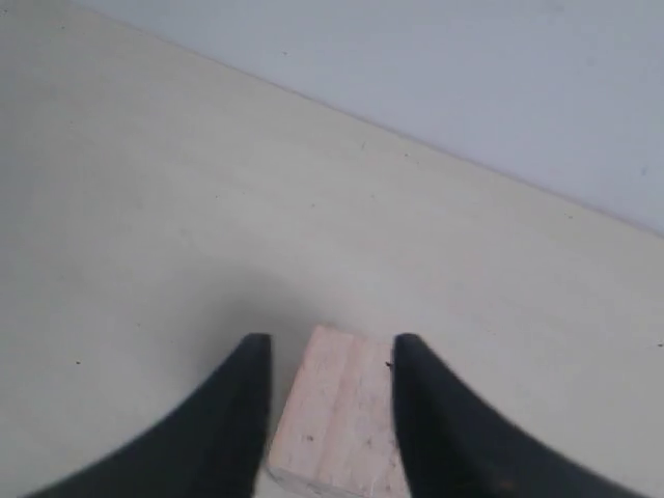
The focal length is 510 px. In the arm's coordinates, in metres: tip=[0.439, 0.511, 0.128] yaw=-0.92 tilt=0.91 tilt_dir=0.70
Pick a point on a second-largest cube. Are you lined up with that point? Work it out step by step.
Second-largest cube: pixel (342, 411)
Where the gripper would land if lowered vertically: (337, 436)
Offset right in the picture: about 0.002 m
Offset up in the picture: about 0.010 m
Picture right, in the arm's axes = (cos(yaw), sin(yaw)) = (cos(-0.92), sin(-0.92)) = (0.606, -0.796)
Picture up, in the arm's axes = (-sin(yaw), cos(yaw)) = (0.796, 0.606)
Move = offset right * picture right + offset up * picture up = 0.002 * (0.606, -0.796) + 0.010 * (0.796, 0.606) = (0.009, 0.004) m
Goal = tip + move = (0.439, 0.511) + (0.009, 0.004) = (0.448, 0.515) m
Length of the move = sqrt(0.009^2 + 0.004^2) = 0.010 m
Lined up (within 0.02 m)? 0.010 < 0.02, so yes
